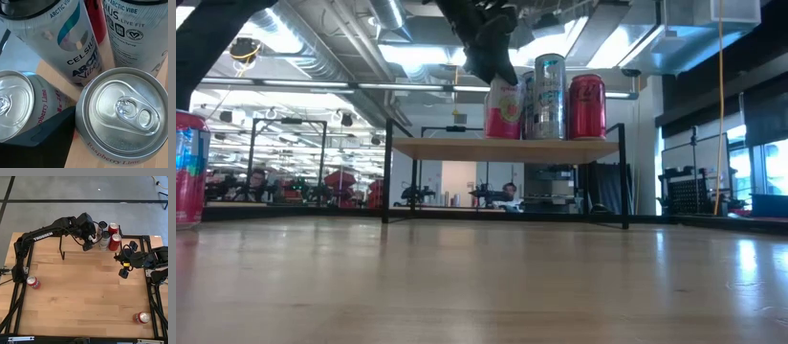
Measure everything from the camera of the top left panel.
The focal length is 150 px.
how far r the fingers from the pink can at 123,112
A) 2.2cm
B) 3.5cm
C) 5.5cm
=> A)
